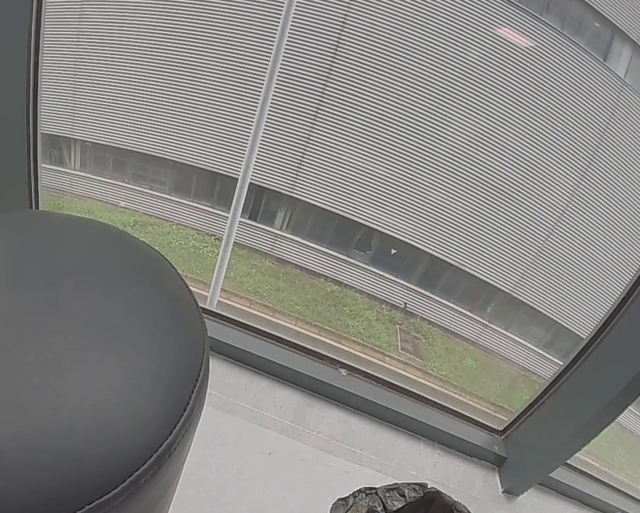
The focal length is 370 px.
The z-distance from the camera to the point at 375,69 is 68.5 cm.
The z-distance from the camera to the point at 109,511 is 11.7 cm.
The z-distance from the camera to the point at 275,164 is 75.8 cm.
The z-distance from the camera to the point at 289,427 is 73.5 cm.
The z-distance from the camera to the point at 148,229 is 81.5 cm.
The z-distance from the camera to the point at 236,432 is 66.5 cm.
